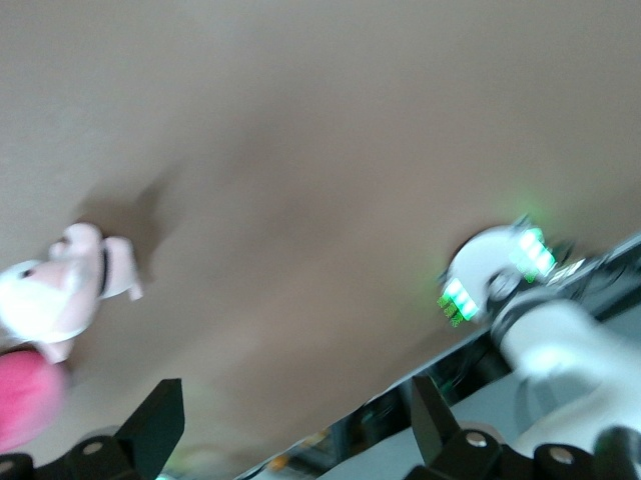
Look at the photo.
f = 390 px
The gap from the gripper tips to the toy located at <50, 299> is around 43.6cm.
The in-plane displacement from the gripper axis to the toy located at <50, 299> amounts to 31.4cm to the left and 4.4cm down.
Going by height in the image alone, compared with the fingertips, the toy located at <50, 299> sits higher.
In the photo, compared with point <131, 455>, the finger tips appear higher.
